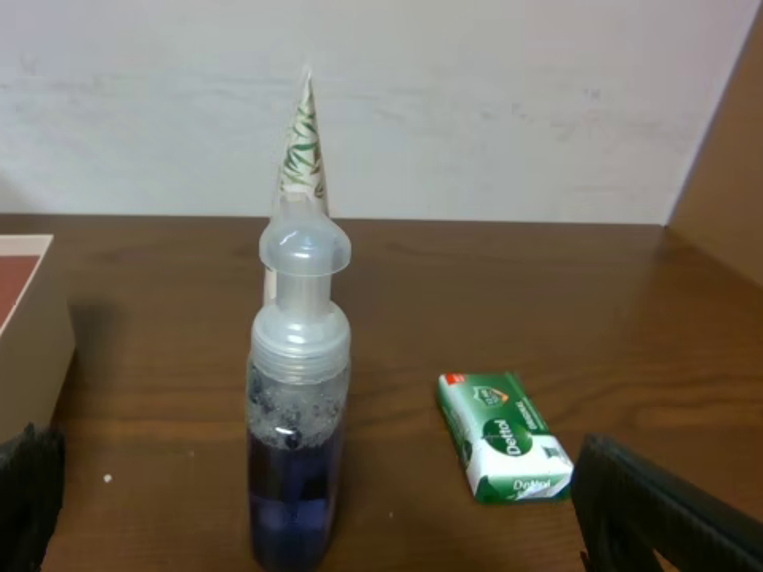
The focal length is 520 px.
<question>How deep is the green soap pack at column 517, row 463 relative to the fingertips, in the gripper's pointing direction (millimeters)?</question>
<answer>144 millimeters</answer>
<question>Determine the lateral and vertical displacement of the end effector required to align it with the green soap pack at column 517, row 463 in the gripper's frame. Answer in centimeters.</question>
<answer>10.9 centimeters to the right, 13.5 centimeters down</answer>
